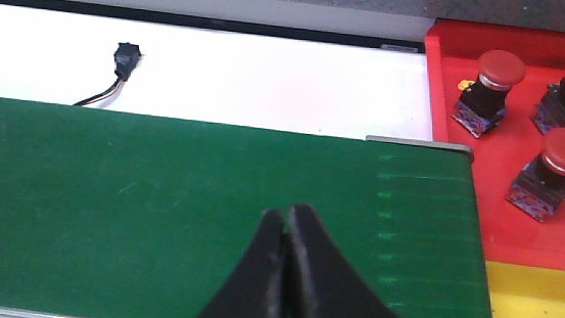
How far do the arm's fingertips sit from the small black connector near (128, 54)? 41.7 centimeters.
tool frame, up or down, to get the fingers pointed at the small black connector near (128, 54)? Down.
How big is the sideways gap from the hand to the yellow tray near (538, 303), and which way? 18.1 centimeters to the right.
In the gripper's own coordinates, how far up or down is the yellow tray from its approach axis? 18.9 centimeters down.
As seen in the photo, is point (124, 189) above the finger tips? Yes.
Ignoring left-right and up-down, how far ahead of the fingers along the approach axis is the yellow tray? 19.8 centimeters.
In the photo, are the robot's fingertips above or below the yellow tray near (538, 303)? Above.
